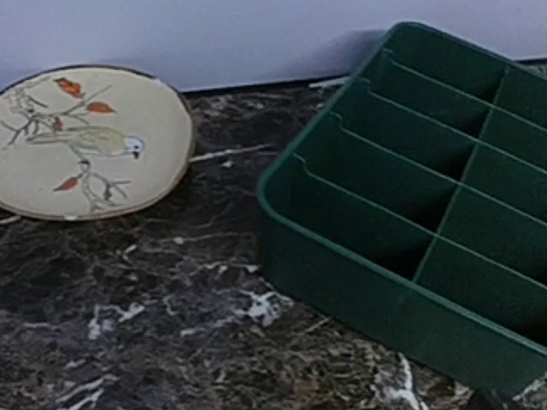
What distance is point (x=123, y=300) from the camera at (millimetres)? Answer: 403 mm
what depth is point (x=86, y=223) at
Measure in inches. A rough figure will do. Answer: 17 in
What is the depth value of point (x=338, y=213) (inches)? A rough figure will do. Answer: 16 in
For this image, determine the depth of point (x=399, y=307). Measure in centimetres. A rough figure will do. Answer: 36 cm
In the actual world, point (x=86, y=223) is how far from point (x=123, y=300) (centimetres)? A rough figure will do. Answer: 8 cm
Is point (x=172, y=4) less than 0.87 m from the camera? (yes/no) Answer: yes
